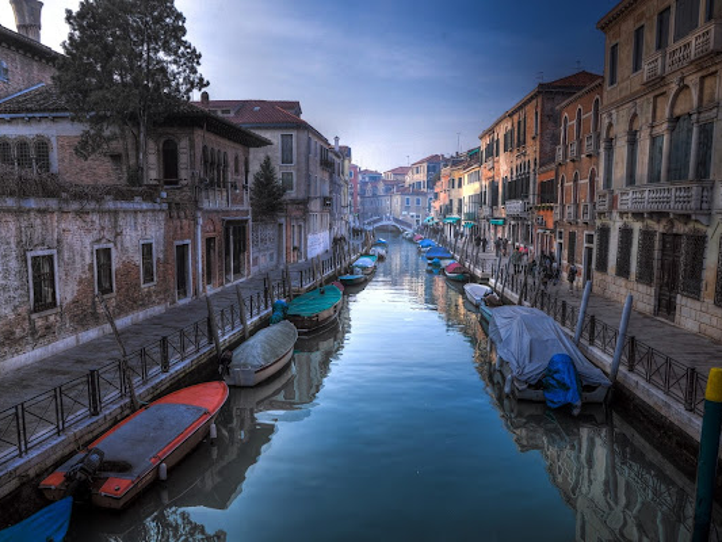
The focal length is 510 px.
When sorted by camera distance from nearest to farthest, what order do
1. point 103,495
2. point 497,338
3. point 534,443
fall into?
point 103,495, point 534,443, point 497,338

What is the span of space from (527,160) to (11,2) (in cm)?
2921

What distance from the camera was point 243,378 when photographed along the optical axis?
1342cm

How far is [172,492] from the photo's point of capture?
27.9 feet

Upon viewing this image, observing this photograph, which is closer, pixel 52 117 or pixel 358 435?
pixel 358 435

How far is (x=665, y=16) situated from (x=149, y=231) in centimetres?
1764

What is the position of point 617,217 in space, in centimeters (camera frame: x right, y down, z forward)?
(956, -200, 1907)

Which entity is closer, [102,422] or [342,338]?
[102,422]

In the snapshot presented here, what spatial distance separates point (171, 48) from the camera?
57.7ft

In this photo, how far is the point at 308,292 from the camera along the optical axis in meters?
24.4

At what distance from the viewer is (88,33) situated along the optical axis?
16431mm

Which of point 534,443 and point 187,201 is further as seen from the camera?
point 187,201

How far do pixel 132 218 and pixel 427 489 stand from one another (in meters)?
11.9

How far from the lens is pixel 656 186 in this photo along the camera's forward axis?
15531mm

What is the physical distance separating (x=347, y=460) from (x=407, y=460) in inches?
45.3

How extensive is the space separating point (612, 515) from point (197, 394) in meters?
8.04

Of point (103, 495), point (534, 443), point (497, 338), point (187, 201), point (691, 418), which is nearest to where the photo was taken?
point (103, 495)

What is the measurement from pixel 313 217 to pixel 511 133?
16061mm

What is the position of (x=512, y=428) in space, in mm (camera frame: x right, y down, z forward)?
(3414, 3555, 11483)

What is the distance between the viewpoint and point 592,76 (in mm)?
29903

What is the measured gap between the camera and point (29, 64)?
2146 centimetres

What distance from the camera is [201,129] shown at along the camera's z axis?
20.2 meters

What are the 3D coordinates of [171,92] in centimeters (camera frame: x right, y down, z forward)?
(-673, -631, 1802)
